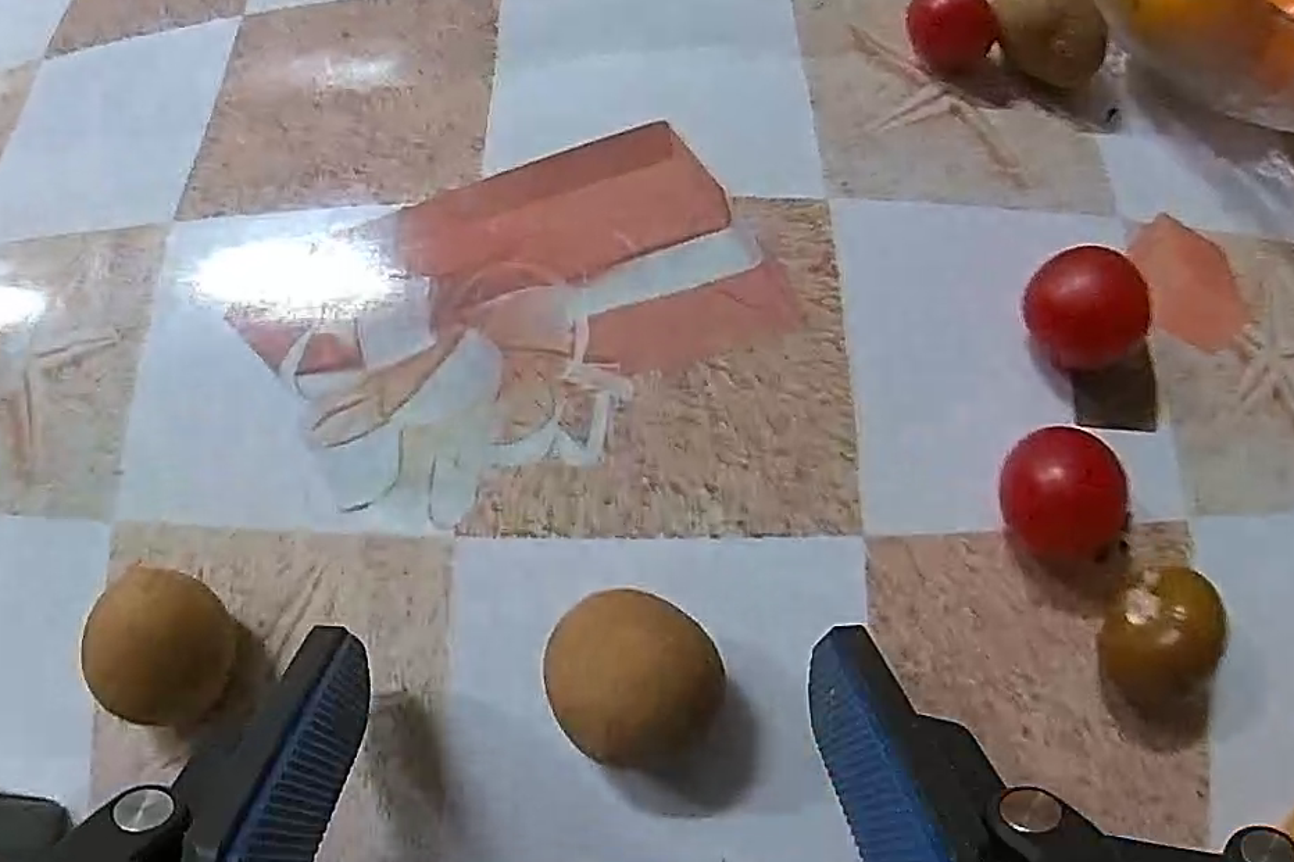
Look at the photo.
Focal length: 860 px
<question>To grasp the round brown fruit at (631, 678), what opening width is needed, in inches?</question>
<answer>Approx. 1.0 inches</answer>
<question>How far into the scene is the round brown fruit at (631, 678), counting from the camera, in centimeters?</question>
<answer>Approx. 10.9 centimeters</answer>
